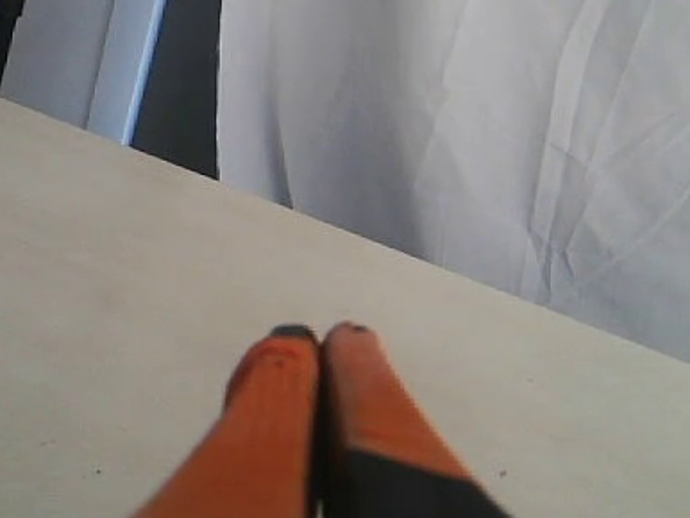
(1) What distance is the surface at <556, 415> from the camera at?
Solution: around 0.59 m
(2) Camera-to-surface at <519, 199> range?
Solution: around 0.83 m
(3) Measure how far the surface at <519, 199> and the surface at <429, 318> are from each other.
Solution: around 0.23 m
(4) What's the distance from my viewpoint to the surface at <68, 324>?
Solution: around 0.50 m
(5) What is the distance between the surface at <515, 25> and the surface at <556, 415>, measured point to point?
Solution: around 0.35 m
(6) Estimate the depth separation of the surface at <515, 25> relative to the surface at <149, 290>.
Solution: around 0.21 m
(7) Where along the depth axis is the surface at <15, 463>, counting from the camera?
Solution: around 0.40 m
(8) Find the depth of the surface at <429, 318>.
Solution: around 0.64 m
